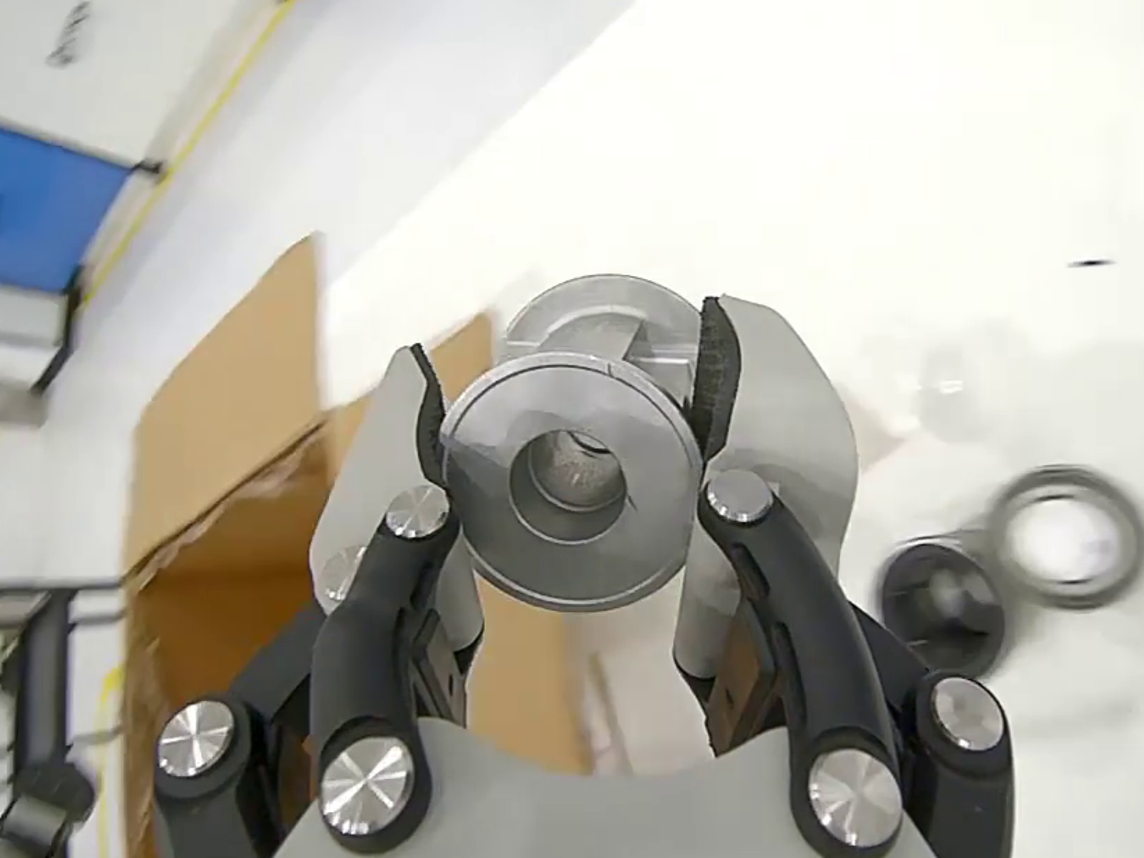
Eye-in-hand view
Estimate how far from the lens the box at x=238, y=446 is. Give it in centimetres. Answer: Its depth is about 39.7 centimetres.
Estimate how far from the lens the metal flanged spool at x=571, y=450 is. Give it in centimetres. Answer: Its depth is about 11.3 centimetres.
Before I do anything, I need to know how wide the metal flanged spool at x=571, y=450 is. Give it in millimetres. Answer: Probably around 41 millimetres.
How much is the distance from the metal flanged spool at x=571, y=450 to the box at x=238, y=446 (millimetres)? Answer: It's about 371 millimetres.
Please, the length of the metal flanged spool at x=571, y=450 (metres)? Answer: It's about 0.061 metres long.
